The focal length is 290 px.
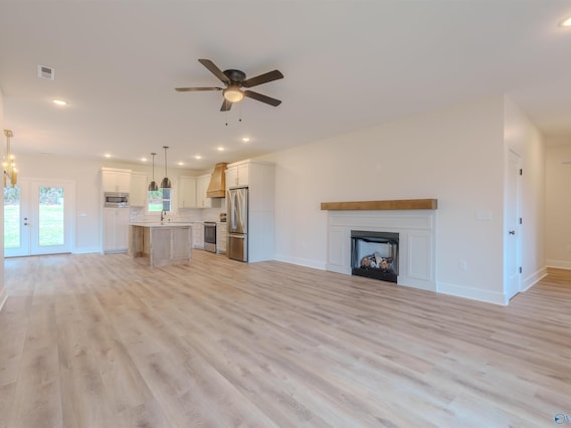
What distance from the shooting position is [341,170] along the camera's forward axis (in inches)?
229

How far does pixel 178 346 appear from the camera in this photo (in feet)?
8.21

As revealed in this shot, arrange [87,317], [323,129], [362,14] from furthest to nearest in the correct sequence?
[323,129]
[87,317]
[362,14]

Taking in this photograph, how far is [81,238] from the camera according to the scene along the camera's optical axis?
8.10 m

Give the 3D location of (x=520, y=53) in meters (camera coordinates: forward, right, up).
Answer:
(2.91, 2.29, 1.57)

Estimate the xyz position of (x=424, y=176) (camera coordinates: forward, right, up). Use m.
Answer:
(4.60, 2.18, 0.59)

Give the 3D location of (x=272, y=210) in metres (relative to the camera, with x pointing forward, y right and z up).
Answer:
(7.31, -0.33, 0.09)

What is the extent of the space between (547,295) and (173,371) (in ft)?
16.8

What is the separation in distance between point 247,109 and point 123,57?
1826 millimetres

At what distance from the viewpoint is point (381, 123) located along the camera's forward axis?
5.06 m

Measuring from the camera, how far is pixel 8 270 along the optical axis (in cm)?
550

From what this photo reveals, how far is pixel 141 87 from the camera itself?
11.5ft

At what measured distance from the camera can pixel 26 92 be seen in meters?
3.59

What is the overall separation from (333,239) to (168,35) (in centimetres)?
446

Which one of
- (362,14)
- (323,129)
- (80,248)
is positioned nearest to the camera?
(362,14)

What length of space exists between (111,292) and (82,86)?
9.28 feet

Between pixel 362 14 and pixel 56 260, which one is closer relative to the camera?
pixel 362 14

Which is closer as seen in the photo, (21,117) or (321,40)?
(321,40)

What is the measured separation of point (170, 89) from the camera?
11.8 feet

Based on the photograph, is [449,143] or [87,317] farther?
[449,143]

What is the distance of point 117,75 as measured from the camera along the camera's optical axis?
3192 mm

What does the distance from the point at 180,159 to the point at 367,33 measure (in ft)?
22.4

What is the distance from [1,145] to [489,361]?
5806 mm
